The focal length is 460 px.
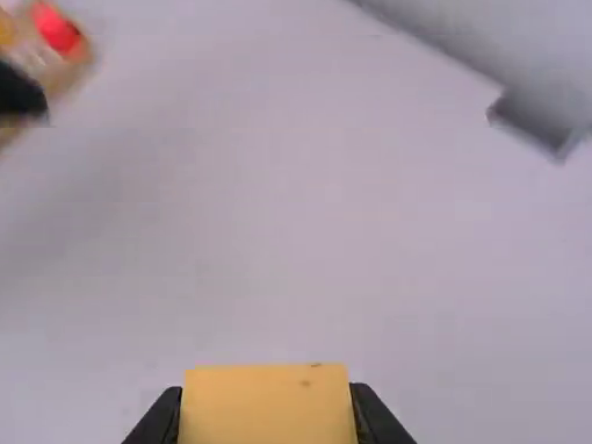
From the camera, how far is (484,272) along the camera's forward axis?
323mm

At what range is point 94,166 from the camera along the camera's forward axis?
41.4cm

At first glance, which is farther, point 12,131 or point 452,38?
point 12,131

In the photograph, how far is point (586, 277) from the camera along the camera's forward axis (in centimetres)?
31.2

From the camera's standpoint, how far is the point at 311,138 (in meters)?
0.39

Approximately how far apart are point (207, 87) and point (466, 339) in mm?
311

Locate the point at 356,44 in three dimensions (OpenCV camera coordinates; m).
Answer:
(0.055, -0.161, 0.427)

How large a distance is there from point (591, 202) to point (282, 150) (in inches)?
9.18

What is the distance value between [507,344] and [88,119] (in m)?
0.41

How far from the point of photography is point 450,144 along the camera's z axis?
0.37 metres

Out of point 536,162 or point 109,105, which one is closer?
point 536,162

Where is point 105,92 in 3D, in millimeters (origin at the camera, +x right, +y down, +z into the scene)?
(-191, -130, 451)

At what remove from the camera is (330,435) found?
0.08m

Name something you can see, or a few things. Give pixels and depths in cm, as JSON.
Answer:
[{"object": "yellow block", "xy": [267, 415], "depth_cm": 8.2}]

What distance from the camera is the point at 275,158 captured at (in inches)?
15.24

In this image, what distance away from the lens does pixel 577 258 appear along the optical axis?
1.044ft

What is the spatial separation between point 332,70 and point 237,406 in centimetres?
37.8

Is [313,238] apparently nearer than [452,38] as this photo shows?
Yes
